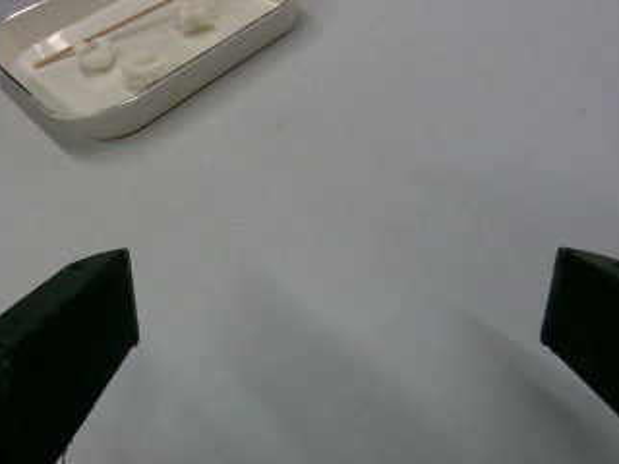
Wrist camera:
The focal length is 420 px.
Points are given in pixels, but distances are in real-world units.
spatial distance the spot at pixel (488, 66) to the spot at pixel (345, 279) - 124 millimetres.
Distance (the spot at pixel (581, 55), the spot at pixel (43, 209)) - 235 millimetres.
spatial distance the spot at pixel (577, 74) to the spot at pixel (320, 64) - 111 millimetres.
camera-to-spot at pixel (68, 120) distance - 175 millimetres.
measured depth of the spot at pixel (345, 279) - 130 millimetres.
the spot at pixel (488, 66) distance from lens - 186 millimetres.
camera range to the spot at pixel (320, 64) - 204 millimetres.
